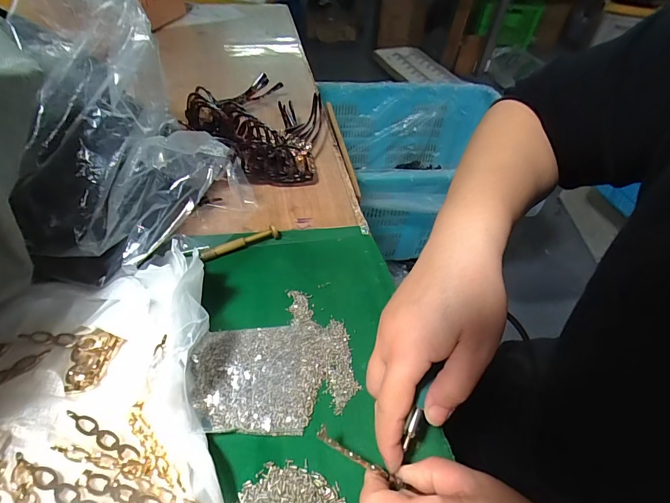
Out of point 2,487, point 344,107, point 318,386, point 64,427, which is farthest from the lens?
point 344,107

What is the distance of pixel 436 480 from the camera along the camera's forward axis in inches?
8.26

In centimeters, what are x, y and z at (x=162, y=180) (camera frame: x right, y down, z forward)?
(-12.6, -5.2, 26.8)

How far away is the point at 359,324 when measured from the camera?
12.47 inches

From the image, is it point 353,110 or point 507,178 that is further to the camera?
point 353,110

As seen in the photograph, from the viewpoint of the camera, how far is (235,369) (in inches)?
10.67

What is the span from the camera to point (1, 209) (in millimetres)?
216

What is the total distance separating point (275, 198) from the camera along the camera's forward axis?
43.4 centimetres

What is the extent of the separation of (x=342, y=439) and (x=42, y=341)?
21.8 cm

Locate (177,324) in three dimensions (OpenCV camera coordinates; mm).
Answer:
(-111, 52, 260)

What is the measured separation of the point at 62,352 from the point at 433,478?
0.25m

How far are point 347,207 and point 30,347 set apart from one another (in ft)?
1.01

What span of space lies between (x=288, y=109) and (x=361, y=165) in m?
0.82

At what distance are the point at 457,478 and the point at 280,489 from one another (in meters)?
0.11

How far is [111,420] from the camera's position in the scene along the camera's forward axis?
23.4cm

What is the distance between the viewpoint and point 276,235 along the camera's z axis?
381mm

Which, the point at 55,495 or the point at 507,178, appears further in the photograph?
the point at 507,178

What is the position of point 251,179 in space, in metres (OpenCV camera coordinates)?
(-0.099, -0.086, 0.439)

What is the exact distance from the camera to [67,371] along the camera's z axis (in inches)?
9.58

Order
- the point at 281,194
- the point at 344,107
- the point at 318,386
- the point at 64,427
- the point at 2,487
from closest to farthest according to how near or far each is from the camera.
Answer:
the point at 2,487 < the point at 64,427 < the point at 318,386 < the point at 281,194 < the point at 344,107

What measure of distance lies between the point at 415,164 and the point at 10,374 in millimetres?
1228

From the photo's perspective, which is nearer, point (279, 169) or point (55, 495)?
point (55, 495)

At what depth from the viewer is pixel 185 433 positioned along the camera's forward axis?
9.31 inches
